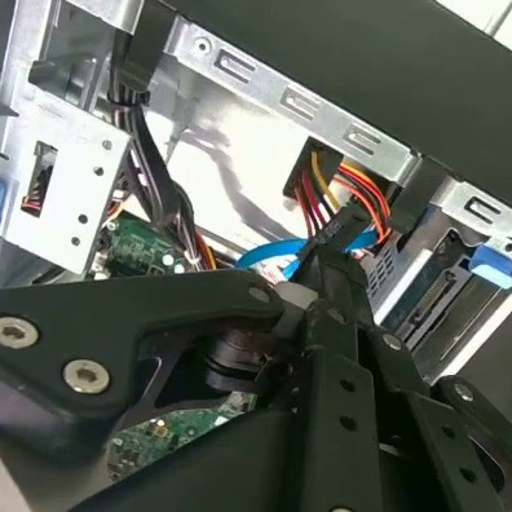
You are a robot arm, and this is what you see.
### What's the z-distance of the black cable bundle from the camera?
Approximately 0.232 meters.

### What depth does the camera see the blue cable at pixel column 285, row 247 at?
Approximately 0.228 meters.

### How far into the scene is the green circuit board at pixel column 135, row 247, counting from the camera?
Approximately 0.353 meters.

